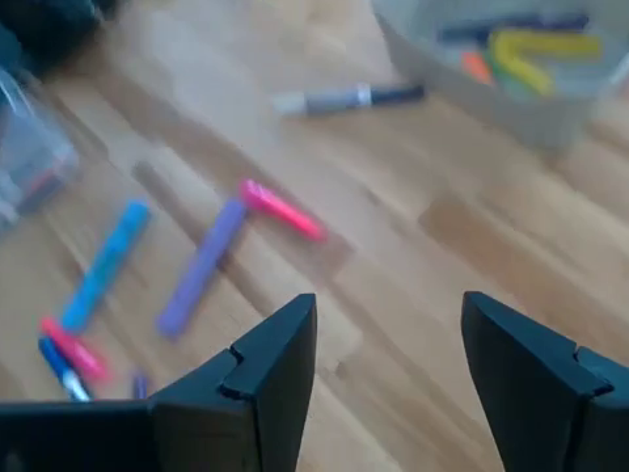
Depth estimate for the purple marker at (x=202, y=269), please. 35.9 cm
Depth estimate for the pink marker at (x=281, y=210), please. 35.1 cm
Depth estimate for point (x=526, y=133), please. 30.0 cm
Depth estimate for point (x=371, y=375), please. 29.0 cm
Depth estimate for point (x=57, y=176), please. 43.7 cm
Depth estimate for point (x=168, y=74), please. 46.6 cm
